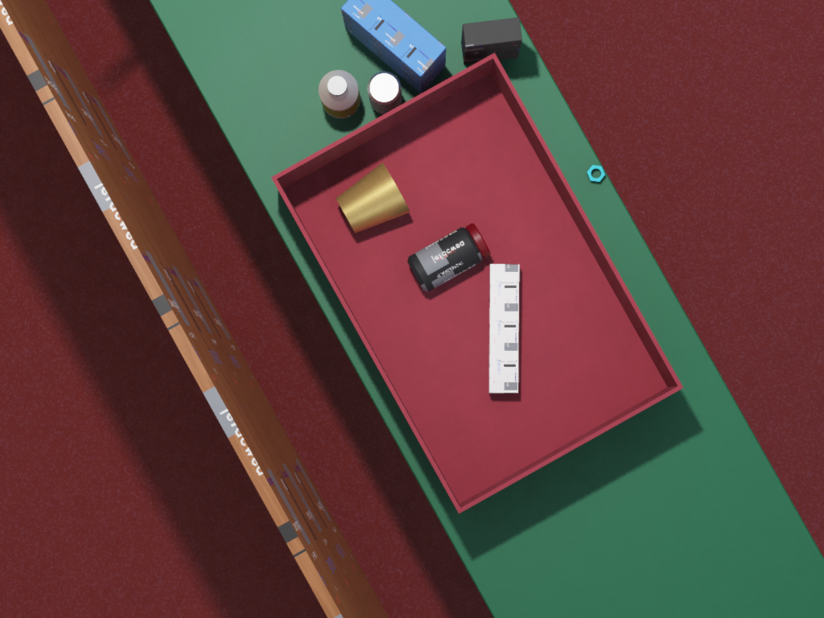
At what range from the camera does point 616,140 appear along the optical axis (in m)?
4.680

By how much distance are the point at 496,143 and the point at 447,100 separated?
106mm

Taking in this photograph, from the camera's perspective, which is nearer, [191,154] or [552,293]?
[552,293]

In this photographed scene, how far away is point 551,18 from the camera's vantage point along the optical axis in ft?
15.388

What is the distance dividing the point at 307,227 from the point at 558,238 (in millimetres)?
409

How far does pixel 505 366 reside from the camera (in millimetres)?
3922

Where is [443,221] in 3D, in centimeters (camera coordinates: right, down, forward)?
(5.2, -14.2, 396.8)

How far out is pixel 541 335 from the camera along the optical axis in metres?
3.959

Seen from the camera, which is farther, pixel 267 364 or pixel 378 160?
pixel 267 364

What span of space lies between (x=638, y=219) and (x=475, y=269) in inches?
31.08

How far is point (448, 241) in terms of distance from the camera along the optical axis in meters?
3.909

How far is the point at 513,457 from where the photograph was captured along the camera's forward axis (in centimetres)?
395.1

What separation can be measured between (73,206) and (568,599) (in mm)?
1344

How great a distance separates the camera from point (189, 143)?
468.6cm

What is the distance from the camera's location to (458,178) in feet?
13.027

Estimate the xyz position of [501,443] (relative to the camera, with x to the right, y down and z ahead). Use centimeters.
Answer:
(14.5, 21.9, 395.2)
